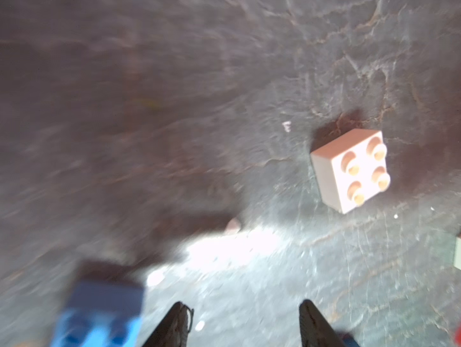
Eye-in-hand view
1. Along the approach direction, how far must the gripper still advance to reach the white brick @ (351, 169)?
Approx. 4.1 cm
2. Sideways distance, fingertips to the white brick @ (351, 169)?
Right: 5.6 cm
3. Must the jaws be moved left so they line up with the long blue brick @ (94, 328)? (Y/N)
Y
